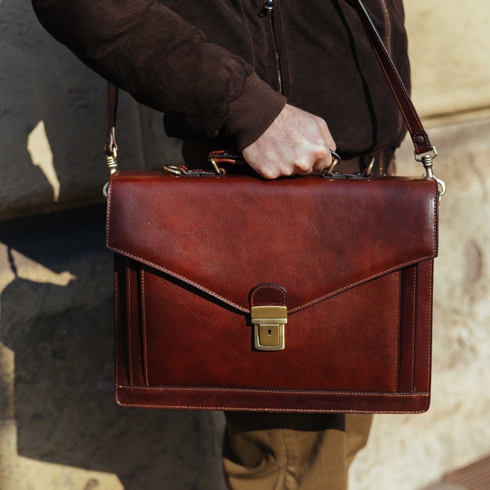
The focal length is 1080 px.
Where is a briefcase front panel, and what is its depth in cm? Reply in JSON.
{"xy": [289, 253], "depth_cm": 131.8}
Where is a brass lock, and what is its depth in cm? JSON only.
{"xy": [269, 327], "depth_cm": 132.3}
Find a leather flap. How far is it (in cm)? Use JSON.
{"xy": [271, 230], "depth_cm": 131.7}
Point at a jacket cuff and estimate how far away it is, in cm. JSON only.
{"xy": [252, 112], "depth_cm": 128.1}
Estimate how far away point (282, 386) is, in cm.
135.0
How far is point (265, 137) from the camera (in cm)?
129.5
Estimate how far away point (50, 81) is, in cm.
162.5
